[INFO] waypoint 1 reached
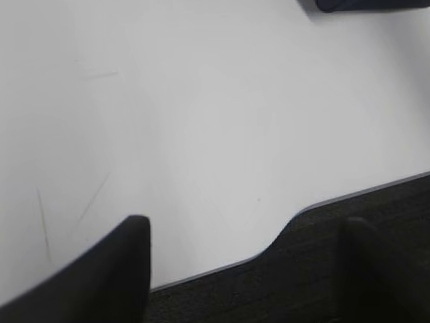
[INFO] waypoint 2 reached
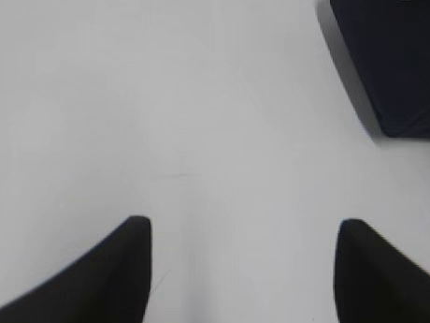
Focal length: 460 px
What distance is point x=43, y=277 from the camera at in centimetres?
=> 36.9 cm
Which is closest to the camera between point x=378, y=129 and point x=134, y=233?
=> point x=134, y=233
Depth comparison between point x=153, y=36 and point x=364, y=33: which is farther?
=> point x=153, y=36
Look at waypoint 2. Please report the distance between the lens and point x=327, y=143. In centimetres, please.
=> 44.7 cm
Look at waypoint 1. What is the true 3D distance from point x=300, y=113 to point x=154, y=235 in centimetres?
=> 15.7 cm
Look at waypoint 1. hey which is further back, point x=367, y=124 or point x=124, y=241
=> point x=367, y=124
